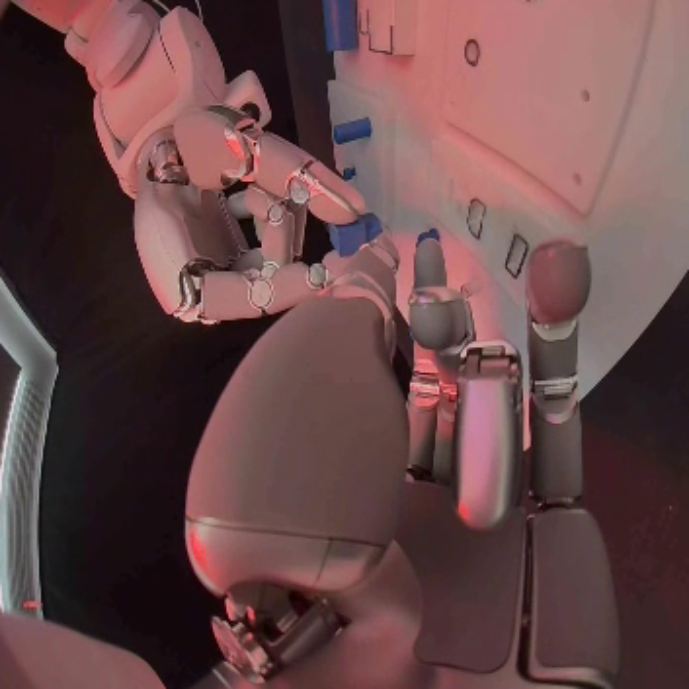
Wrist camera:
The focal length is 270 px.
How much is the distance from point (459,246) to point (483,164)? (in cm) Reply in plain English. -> distance from point (459,246) to point (483,164) is roughly 5.9 cm
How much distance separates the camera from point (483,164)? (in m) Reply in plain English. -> From the viewpoint of this photo, point (483,164) is 0.129 m away.
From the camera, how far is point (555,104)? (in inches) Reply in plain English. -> The camera sees point (555,104) at a depth of 2.8 in.
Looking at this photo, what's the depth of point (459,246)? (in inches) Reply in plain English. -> From where the picture was taken, point (459,246) is about 7.1 in away.
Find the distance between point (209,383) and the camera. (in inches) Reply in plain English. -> From where the picture was taken, point (209,383) is about 33.5 in away.
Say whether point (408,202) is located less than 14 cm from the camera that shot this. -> No
